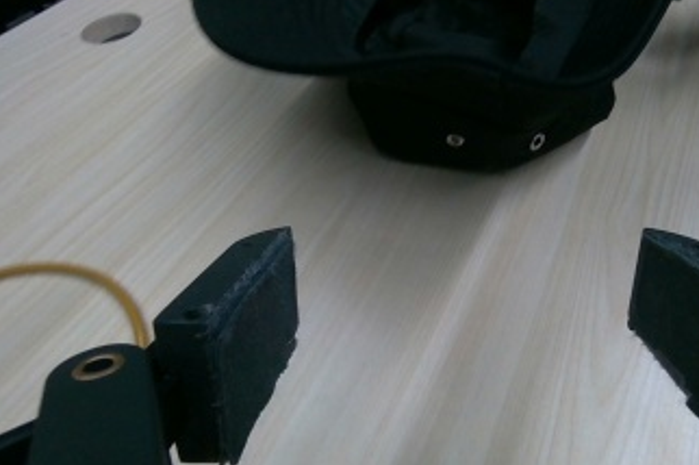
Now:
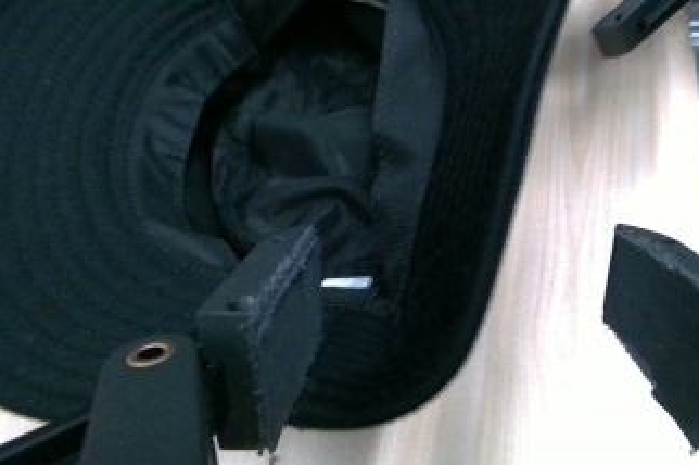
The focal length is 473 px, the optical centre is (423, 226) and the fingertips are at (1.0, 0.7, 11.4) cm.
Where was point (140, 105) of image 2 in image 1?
out of view
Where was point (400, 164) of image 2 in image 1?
[550, 34]
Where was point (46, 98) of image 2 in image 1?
out of view
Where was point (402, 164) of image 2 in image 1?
[552, 34]
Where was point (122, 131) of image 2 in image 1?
out of view
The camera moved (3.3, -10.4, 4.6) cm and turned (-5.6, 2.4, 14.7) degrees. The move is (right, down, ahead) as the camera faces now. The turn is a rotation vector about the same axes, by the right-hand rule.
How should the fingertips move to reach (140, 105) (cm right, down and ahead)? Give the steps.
Match in image 1: out of view, so can't triangulate
Depth by eye ≈ 23.0 cm
Right of the camera = (x - centre x) * depth / focal length = (140 - 423) * 23.0 / 473 = -13.8 cm
Down from the camera = (y - centre y) * depth / focal length = (105 - 226) * 23.0 / 473 = -5.9 cm
Offset = (right, down, depth) - fingertips = (-13.8, -5.9, 23.0) - (1.0, 0.7, 11.4) = (-14.8, -6.6, 11.6) cm
Between the fingers? no
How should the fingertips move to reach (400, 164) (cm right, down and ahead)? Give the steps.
Match in image 1: (550, 34)
Lens distortion: small
Without the rotation = (550, 34) rotated by (5.6, -2.4, -14.7) degrees = (474, -45)
Disparity in y = -45 - 164 = -209 px
Pixels from centre = -45 - 226 = -271 px
Depth = (focal length * move down - pixels from centre * move ahead) / disparity = (473 * (-10.4) - (-271) * 4.6) / (-209) = (-4919.2 - (-1246.6)) / (-209) = -3672.6 / (-209) = 17.6 cm
Right of the camera = (x - centre x) * depth / focal length = (400 - 423) * 17.6 / 473 = -0.9 cm
Down from the camera = (y - centre y) * depth / focal length = (164 - 226) * 17.6 / 473 = -2.3 cm
Offset = (right, down, depth) - fingertips = (-0.9, -2.3, 17.6) - (1.0, 0.7, 11.4) = (-1.9, -3.0, 6.2) cm
Between the fingers? no
